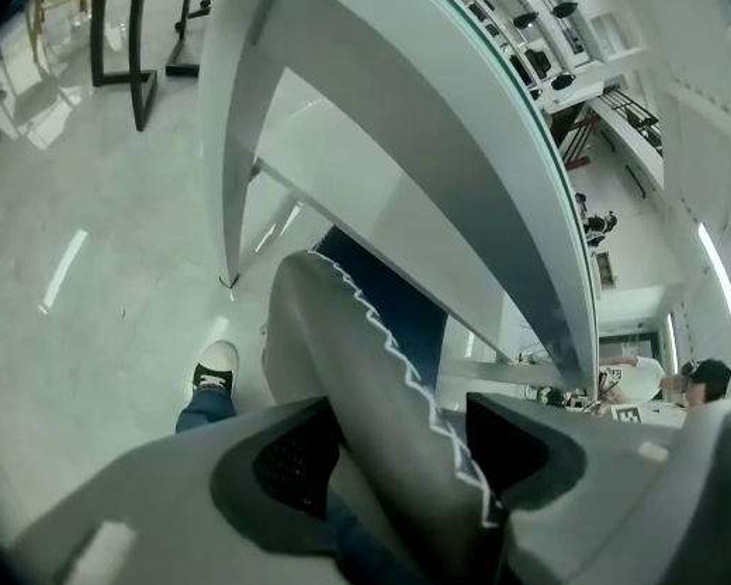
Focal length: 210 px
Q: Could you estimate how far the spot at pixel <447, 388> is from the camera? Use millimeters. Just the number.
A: 1124
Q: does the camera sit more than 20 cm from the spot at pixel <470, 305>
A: yep
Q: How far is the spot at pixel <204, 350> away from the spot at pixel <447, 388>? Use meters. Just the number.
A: 1.183
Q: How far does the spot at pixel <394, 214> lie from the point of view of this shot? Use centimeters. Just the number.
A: 27.9
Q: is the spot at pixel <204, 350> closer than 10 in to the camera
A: nope
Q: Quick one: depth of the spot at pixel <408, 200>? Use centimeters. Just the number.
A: 29.9
